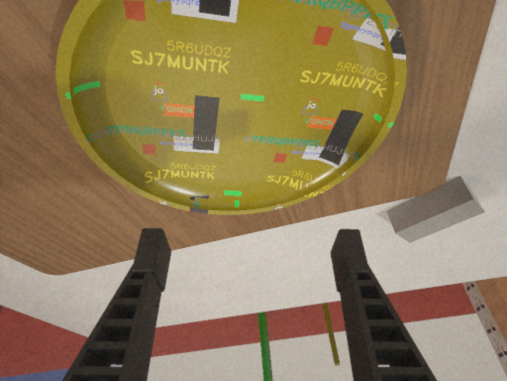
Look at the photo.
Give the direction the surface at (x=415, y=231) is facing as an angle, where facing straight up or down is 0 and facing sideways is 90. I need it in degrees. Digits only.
0
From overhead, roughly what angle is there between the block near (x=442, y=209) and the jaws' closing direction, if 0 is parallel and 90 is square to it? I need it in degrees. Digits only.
46
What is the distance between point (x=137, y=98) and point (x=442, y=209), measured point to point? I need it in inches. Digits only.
8.6
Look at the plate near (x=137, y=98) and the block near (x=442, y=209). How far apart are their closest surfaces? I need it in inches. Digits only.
3.4
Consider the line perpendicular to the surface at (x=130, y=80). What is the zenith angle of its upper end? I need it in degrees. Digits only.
0
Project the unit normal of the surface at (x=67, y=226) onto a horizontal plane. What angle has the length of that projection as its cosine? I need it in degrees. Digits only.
90
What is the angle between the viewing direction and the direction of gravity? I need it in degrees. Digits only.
53
